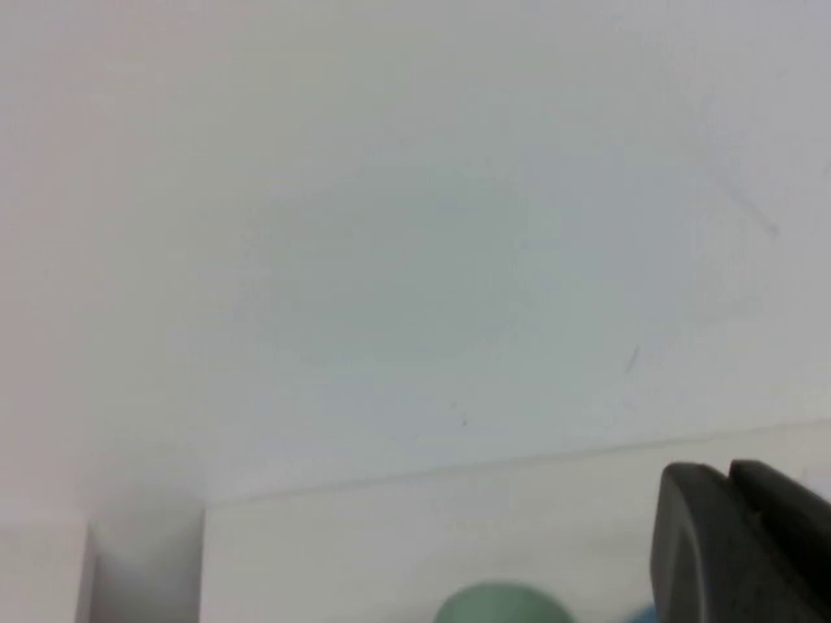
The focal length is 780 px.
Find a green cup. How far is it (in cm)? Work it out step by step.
Pixel: (488, 602)
Opposite edges: (444, 602), (557, 602)
Size in pixels = 557 − 444 = 113 px
Real size ≈ 6.2 cm
Depth = focal length × real size ÷ size in pixels = 780 × 6.2 ÷ 113 = 42.8 cm
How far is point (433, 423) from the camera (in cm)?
68.5
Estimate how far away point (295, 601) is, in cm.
57.1
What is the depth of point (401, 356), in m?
0.649
